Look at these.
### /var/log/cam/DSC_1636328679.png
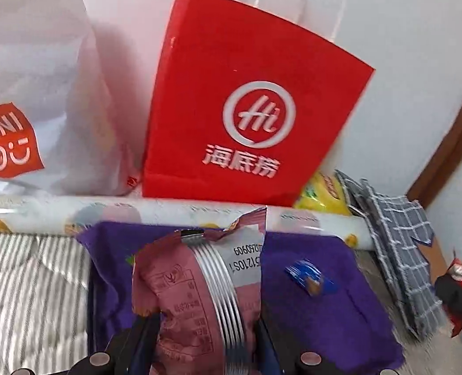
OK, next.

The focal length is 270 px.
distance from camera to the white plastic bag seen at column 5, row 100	7 in
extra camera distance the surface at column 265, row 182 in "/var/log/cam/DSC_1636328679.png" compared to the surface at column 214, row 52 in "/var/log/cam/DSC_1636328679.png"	5 in
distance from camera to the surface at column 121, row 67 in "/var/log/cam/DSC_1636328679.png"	13 in
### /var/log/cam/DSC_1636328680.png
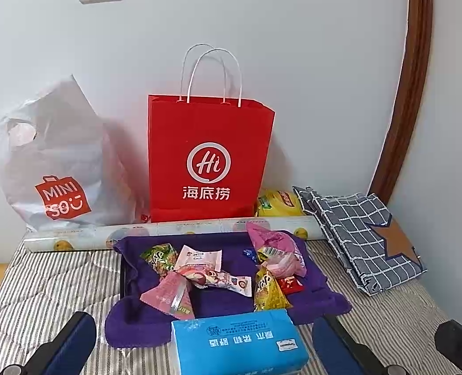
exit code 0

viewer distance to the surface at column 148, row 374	10 in
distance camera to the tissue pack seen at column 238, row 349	10 in
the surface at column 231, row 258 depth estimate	19 in
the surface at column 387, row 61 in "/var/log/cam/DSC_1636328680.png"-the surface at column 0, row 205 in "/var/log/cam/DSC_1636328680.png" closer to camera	The surface at column 0, row 205 in "/var/log/cam/DSC_1636328680.png"
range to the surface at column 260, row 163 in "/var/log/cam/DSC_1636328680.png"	21 in
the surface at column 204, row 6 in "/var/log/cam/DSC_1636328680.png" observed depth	18 in
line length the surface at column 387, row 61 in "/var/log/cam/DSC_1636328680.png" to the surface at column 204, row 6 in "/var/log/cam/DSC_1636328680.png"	20 in
